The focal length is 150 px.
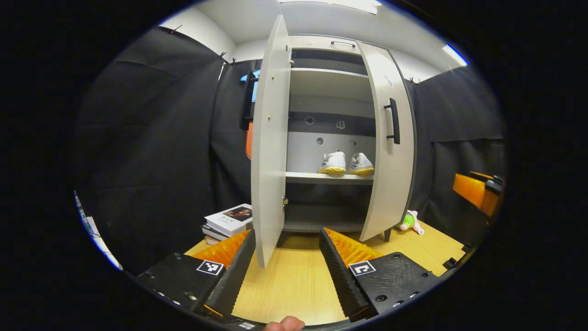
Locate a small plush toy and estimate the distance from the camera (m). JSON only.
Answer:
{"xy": [410, 220], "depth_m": 0.510}

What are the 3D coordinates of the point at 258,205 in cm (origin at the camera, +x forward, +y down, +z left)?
(23.8, 7.5, 5.9)

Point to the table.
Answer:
(294, 285)

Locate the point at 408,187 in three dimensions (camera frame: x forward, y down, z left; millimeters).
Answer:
(438, 92, -444)

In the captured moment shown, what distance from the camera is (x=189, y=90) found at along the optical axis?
578 millimetres

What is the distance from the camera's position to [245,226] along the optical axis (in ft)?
1.689

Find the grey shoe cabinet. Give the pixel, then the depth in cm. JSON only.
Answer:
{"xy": [328, 80], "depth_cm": 48.0}

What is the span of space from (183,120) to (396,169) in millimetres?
1009

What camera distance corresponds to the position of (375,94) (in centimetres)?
35.1

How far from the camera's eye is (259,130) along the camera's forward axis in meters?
0.233

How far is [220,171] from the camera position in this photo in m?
0.877

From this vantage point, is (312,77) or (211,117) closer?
(312,77)

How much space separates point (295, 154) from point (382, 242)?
636mm

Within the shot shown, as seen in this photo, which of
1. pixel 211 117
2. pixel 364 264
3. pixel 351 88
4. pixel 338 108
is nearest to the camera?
pixel 364 264

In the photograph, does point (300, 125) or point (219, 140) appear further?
point (219, 140)

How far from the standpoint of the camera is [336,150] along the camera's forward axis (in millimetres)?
674

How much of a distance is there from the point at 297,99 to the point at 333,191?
529mm

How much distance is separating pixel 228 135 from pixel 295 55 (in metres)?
0.665

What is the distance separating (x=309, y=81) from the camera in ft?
1.643

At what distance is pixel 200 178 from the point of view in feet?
2.511
